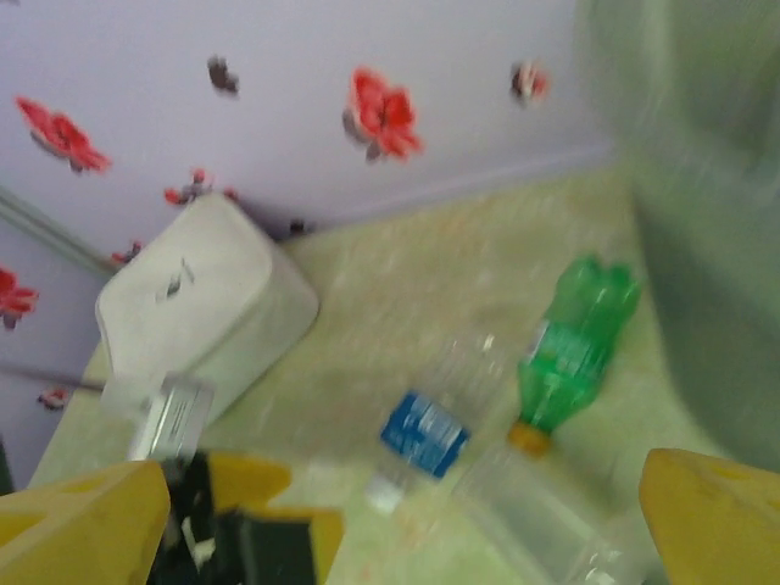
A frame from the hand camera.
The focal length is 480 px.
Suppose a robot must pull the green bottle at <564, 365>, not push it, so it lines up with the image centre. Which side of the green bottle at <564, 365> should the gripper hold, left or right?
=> Left.
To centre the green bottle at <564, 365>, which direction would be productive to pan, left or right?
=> Right.
